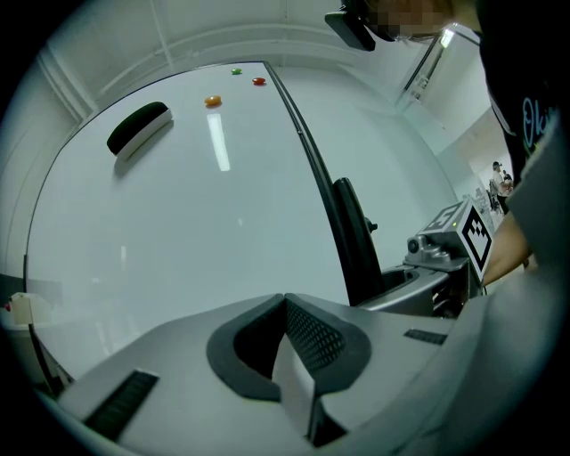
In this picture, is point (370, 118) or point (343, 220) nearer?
point (343, 220)

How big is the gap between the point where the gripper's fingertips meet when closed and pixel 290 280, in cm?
37.3

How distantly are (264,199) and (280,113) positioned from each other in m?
0.64

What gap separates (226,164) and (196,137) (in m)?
0.33

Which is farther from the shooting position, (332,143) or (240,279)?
(332,143)

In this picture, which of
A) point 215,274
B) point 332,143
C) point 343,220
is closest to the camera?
point 343,220

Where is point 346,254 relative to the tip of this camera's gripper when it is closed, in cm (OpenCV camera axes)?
(5.5, -2.6, 1.5)

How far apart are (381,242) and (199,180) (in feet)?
2.85

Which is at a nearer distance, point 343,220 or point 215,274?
point 343,220

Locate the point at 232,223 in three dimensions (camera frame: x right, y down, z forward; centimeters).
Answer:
(-19.5, -1.3, 48.9)

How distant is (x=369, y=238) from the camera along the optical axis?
121 millimetres

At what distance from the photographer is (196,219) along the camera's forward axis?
0.48 meters

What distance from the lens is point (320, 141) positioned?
2.161 feet

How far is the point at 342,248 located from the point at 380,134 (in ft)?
3.73

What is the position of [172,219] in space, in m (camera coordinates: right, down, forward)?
(-0.465, -0.029, 0.466)

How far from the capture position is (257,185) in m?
0.55

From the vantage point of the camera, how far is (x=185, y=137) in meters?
0.61

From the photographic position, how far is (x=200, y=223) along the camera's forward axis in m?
0.47

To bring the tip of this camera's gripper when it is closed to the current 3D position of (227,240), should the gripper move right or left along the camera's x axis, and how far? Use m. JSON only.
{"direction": "left", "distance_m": 0.213}

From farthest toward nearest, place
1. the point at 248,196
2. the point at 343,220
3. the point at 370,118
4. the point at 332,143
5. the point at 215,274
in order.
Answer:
the point at 370,118, the point at 332,143, the point at 248,196, the point at 215,274, the point at 343,220

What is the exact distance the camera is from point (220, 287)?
416mm

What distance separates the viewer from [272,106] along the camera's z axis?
2.400 feet

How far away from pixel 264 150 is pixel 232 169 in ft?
0.61

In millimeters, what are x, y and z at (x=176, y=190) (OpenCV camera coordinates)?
(-490, -168, 510)

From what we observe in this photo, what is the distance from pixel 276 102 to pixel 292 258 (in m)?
1.03

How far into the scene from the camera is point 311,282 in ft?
1.51

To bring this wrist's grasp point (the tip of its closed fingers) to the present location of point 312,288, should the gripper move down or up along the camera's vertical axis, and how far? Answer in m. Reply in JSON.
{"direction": "down", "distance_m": 0.170}
